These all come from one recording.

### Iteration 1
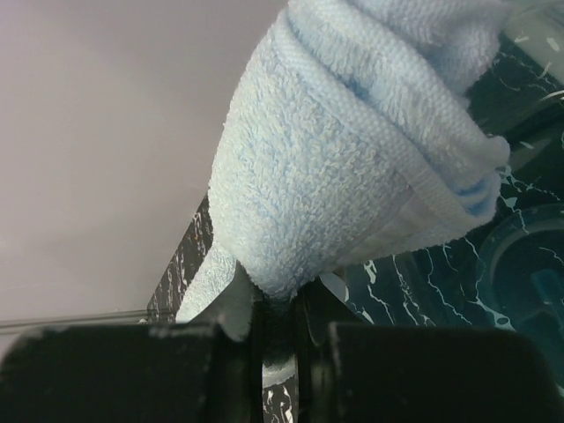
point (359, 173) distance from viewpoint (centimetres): 9

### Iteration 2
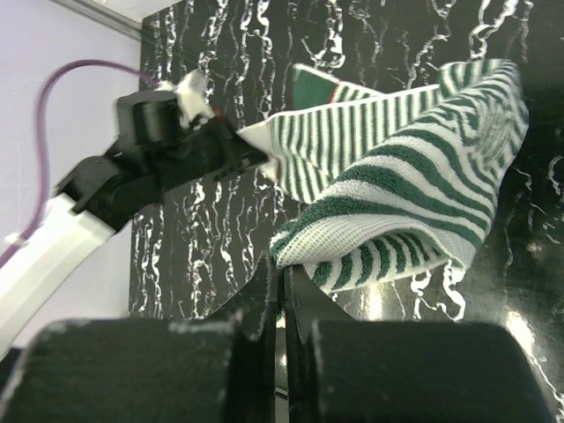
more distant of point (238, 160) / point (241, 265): point (241, 265)
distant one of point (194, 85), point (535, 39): point (194, 85)

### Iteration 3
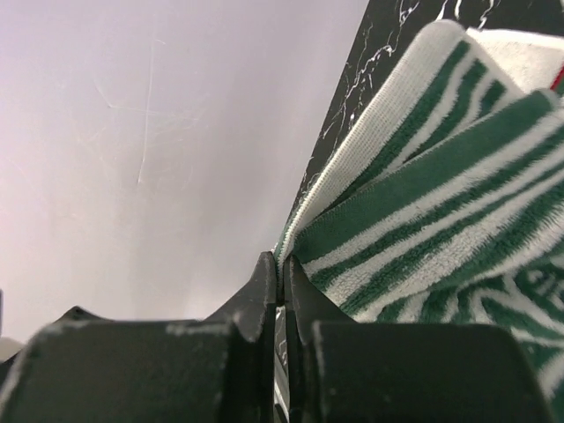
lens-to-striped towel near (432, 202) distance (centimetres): 15
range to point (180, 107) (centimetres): 43

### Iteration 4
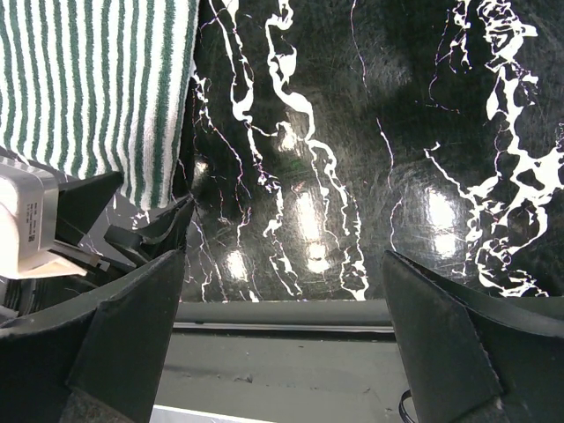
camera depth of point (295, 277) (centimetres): 31
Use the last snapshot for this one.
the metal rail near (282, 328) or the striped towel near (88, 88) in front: striped towel
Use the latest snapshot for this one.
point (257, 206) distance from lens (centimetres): 30
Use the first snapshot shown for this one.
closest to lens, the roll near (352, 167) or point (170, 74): roll near (352, 167)
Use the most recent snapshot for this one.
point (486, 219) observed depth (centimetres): 24
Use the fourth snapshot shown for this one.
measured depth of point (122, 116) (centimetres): 29
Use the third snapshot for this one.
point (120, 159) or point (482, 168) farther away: point (120, 159)
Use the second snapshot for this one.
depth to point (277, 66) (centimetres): 58
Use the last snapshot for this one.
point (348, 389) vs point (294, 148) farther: point (348, 389)
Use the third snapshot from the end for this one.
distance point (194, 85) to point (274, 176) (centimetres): 18
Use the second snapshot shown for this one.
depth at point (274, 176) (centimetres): 55
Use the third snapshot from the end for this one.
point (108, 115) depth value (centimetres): 81
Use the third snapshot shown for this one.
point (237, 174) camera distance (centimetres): 51
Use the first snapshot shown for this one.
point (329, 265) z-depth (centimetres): 11
